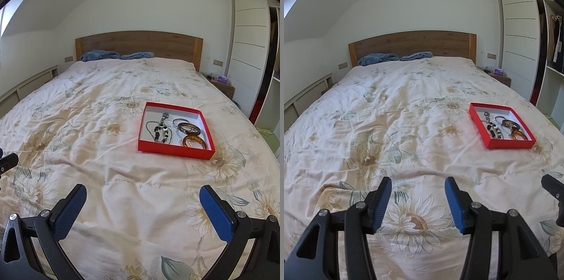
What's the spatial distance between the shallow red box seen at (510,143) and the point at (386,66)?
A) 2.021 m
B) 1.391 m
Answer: B) 1.391 m
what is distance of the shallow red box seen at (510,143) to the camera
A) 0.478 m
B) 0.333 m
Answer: B) 0.333 m
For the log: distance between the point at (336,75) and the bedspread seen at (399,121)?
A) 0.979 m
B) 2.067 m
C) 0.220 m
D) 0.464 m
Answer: B) 2.067 m
